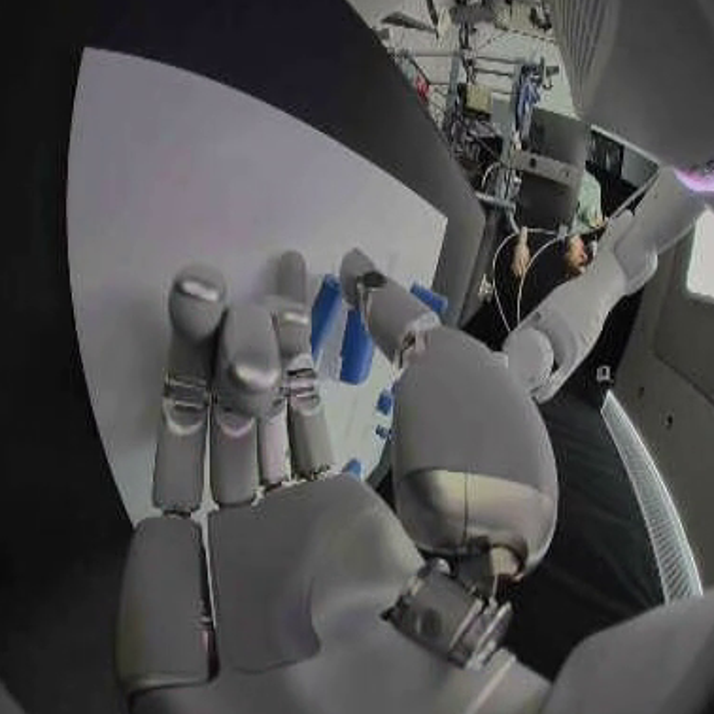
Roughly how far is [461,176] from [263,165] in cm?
33.7

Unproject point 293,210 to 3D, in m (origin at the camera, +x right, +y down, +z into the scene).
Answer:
(-0.033, -0.063, 0.122)

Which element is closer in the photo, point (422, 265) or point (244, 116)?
point (244, 116)

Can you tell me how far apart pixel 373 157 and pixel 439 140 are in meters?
0.132

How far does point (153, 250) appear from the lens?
0.073m

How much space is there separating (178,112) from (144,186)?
0.026 meters

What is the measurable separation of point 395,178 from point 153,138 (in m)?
0.180

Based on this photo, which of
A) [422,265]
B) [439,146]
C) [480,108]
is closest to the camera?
[439,146]

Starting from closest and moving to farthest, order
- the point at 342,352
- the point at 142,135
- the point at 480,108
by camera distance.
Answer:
1. the point at 142,135
2. the point at 342,352
3. the point at 480,108

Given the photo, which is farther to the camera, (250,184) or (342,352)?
(342,352)

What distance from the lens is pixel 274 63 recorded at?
8.0 cm

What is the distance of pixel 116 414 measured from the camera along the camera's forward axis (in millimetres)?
78

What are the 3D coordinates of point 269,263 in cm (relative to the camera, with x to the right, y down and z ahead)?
(-4.6, -3.9, 12.2)

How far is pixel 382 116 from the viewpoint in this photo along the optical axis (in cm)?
14.9

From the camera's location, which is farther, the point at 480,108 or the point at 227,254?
the point at 480,108

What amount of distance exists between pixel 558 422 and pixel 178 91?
7.513 ft

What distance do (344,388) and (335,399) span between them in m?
0.013

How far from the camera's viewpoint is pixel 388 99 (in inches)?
5.77

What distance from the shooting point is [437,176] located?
0.254 meters

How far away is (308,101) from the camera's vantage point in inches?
4.02

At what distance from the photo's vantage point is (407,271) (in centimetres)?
26.2

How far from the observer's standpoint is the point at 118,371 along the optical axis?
7.5cm

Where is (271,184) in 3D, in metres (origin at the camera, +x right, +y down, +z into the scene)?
(-0.041, -0.067, 0.105)
